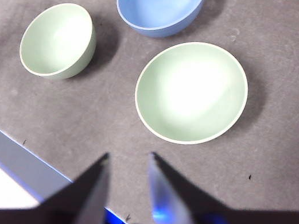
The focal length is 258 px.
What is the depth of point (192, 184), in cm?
9.8
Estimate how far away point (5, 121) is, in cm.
46.6
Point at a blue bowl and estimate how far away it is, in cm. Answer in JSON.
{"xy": [162, 0], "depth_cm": 44.3}
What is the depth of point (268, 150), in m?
0.318
